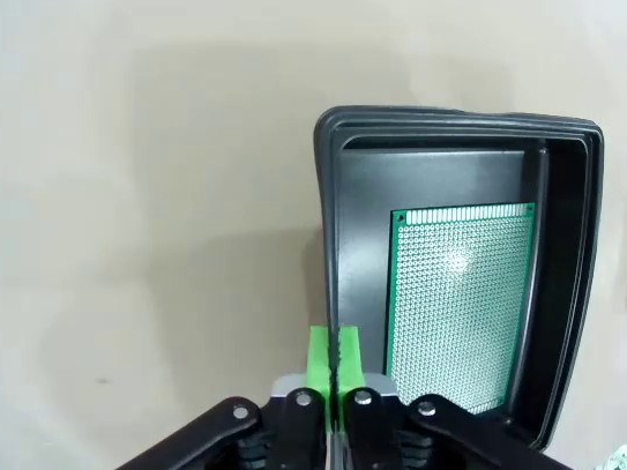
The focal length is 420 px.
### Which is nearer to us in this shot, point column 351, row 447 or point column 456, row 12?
Point column 351, row 447

